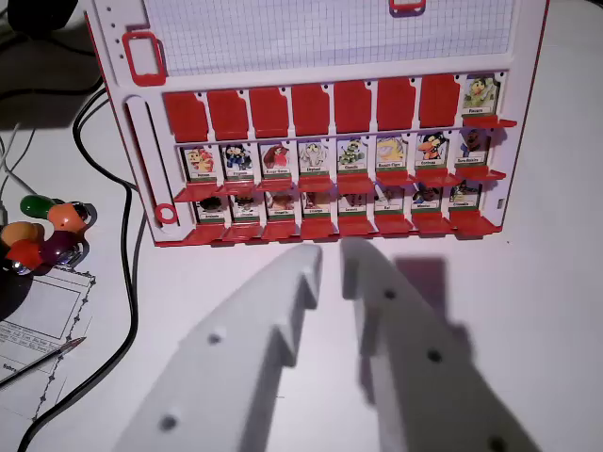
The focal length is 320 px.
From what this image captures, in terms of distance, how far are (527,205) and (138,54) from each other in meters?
0.344

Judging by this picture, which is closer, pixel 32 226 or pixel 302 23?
pixel 302 23

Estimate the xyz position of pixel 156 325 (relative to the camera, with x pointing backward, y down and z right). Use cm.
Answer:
(-28.1, 9.6, -12.5)

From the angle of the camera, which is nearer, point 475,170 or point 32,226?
point 475,170

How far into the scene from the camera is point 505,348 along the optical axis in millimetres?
257

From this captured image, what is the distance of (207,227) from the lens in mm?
291

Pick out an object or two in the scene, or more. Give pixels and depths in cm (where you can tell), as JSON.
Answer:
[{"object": "black cable", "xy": [127, 282]}, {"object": "pen", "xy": [42, 359], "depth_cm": 27.5}, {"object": "gridded panel", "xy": [330, 29], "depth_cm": 22.3}, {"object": "printed sheet", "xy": [37, 330], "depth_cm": 28.4}, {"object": "red-and-white flap game board", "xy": [141, 142], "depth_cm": 25.8}]

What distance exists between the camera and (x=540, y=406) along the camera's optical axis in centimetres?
24.0

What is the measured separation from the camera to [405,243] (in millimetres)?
294

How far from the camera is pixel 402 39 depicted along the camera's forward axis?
0.225 m

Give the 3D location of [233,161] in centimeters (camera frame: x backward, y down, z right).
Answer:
(-26.9, -4.3, -5.7)

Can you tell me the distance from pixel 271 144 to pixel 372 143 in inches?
3.16

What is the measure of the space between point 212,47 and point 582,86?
14.88 inches

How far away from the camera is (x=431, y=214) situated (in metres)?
0.284

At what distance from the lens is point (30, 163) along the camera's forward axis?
352 millimetres

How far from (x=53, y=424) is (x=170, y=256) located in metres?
0.156

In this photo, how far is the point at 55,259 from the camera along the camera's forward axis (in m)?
0.294

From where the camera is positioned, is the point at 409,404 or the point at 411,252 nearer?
the point at 409,404
